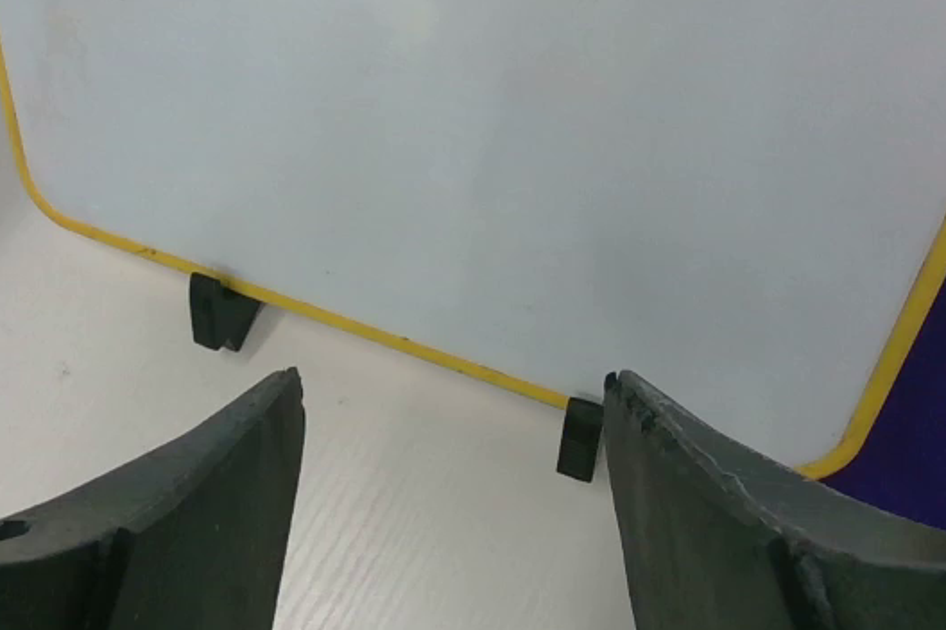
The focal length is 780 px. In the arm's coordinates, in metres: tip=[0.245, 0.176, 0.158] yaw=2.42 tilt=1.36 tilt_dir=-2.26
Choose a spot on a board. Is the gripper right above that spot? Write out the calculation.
Board: at (550, 117)
Going straight down, the gripper lands at: (514, 527)
Gap right in the image ≈ 0.023 m
Gap up in the image ≈ 0.095 m
Image right, in the arm's axes = (cos(yaw), sin(yaw)) = (cos(2.42), sin(2.42)) = (-0.751, 0.661)
Image up, in the arm's axes = (-sin(yaw), cos(yaw)) = (-0.661, -0.751)
Move = gap right × image right + gap up × image up = 0.023 × (-0.751, 0.661) + 0.095 × (-0.661, -0.751) = (-0.080, -0.056) m
Target = tip + move = (0.245, 0.176) + (-0.080, -0.056) = (0.165, 0.120) m
Distance to move = √((-0.080)² + (-0.056)²) = 0.098 m
Lined up (within 0.02 m)? 0.098 ≥ 0.02, so no
